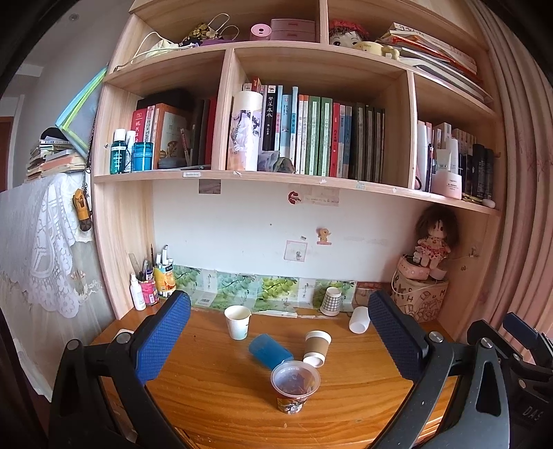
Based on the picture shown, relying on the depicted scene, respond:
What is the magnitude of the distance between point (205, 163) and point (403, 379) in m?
0.763

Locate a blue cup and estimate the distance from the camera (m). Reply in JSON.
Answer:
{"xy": [270, 351], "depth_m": 0.447}

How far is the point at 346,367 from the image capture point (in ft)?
1.463

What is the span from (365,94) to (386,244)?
509 millimetres

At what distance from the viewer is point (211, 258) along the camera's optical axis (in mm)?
743

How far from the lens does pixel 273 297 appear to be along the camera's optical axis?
2.495 feet

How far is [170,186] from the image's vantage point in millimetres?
688

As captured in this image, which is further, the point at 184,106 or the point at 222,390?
the point at 184,106

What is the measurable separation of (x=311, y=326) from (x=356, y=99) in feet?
2.378

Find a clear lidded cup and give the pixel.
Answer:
(294, 387)

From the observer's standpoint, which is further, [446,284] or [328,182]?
[446,284]

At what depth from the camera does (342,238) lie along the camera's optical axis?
0.694 m

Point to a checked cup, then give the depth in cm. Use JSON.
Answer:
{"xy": [331, 301], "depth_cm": 67.3}

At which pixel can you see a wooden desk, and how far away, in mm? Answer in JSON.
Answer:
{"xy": [214, 387], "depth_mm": 368}

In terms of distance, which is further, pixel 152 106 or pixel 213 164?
pixel 152 106

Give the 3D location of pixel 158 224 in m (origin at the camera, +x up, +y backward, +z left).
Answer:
(0.026, -0.726, 0.456)

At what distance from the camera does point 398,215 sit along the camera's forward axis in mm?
661

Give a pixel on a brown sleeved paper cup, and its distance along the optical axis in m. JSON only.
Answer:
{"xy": [316, 347], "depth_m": 0.461}

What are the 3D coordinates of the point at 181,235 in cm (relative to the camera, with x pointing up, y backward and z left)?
(-1.6, -73.0, 35.2)

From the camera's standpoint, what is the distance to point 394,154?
0.415 meters

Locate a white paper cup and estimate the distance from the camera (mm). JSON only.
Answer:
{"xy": [237, 321], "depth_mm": 515}

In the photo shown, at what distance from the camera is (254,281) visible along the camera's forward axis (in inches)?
29.52

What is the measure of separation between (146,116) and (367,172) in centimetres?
65.8
